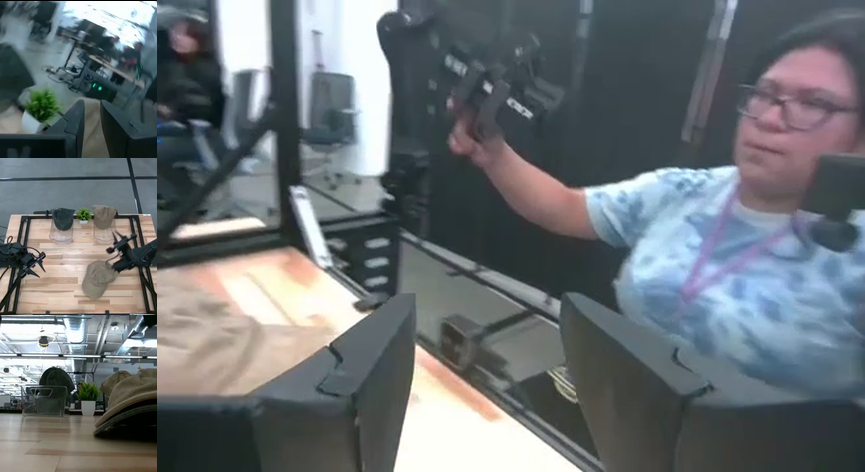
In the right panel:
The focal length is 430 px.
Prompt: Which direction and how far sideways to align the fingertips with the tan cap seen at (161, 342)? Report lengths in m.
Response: 0.235 m left

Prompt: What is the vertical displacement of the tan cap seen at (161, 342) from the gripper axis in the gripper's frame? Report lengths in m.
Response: 0.130 m down

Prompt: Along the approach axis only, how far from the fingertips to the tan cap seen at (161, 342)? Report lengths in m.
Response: ~0.181 m

